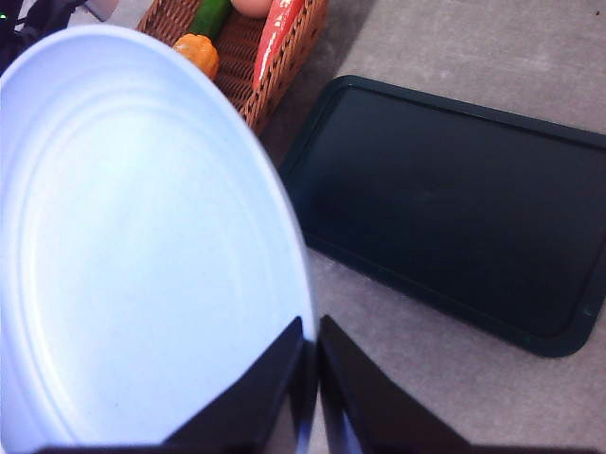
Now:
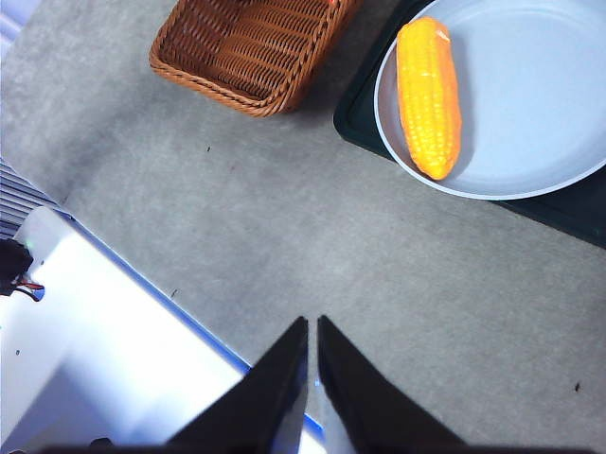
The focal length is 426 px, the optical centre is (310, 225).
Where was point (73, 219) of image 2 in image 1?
out of view
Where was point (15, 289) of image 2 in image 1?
out of view
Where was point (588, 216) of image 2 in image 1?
[516, 320]
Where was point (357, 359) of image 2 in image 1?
on the gripper
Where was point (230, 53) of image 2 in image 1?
hidden
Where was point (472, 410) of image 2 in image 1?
out of view
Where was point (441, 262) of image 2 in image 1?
hidden
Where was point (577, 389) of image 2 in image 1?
out of view
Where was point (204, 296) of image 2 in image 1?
hidden
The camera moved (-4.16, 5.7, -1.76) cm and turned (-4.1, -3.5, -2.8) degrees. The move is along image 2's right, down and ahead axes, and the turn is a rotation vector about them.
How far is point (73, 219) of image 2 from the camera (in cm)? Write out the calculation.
In image 1: out of view, so can't triangulate
Depth ≈ 51.4 cm
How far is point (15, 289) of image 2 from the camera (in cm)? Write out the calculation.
In image 1: out of view, so can't triangulate
Depth ≈ 51.0 cm
